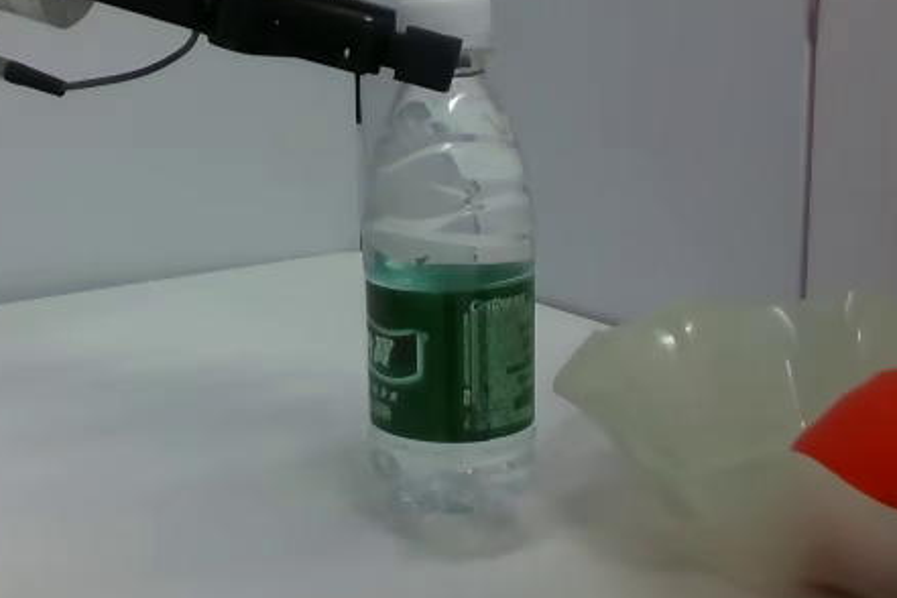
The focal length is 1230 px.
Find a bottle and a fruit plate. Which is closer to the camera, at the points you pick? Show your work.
Bottle: pixel (450, 214), depth ≈ 41.6 cm
Fruit plate: pixel (702, 389), depth ≈ 50.1 cm
Compare the depths: 41.6 < 50.1
Closer: bottle
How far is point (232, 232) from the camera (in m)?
0.908
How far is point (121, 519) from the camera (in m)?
0.453
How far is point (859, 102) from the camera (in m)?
0.551
